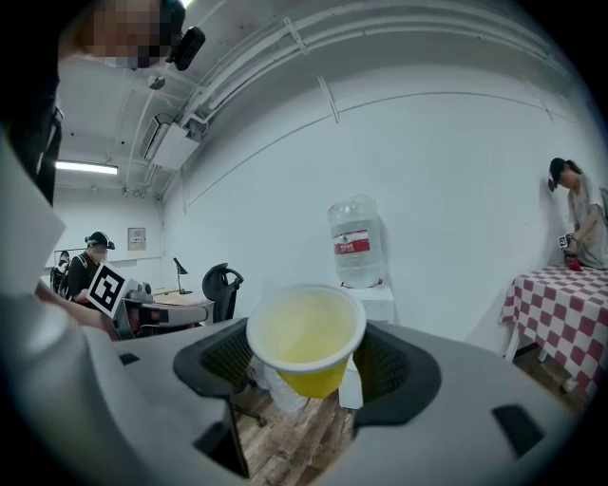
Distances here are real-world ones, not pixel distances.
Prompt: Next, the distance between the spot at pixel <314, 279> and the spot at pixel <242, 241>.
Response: 75.4 cm

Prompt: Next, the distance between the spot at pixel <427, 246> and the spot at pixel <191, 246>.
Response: 253.6 cm

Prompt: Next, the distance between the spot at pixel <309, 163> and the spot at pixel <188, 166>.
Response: 220.5 cm

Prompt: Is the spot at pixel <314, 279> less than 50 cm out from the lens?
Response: No

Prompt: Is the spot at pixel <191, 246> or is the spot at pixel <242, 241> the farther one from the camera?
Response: The spot at pixel <191, 246>

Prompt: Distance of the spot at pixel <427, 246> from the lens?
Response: 67.6 cm

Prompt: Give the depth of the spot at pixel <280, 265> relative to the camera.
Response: 109.7 cm

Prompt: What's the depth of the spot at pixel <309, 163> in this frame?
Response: 96.6 cm

